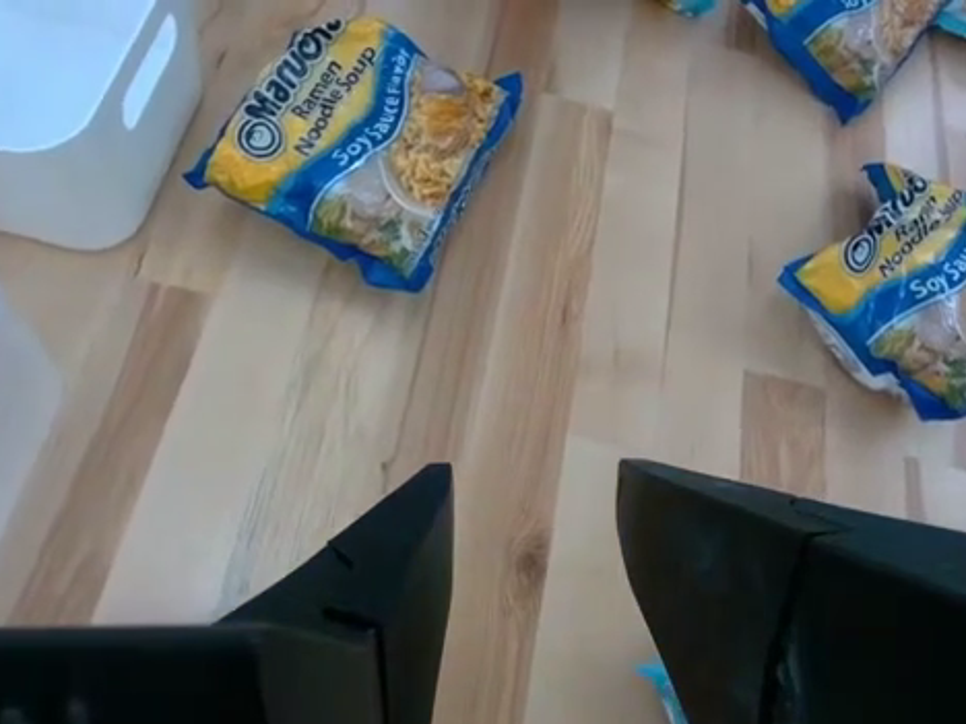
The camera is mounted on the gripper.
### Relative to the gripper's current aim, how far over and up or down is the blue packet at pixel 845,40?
Move 22.0 cm right and 11.3 cm up to align with the blue packet at pixel 845,40.

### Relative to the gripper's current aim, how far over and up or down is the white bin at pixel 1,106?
Move 24.3 cm left and 7.0 cm up to align with the white bin at pixel 1,106.

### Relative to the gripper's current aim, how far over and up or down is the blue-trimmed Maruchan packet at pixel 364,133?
Move 6.3 cm left and 5.7 cm up to align with the blue-trimmed Maruchan packet at pixel 364,133.

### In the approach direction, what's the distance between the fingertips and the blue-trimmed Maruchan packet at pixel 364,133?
24.6 cm or so.

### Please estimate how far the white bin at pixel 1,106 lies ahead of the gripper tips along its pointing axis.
The white bin at pixel 1,106 is 25.3 cm ahead.

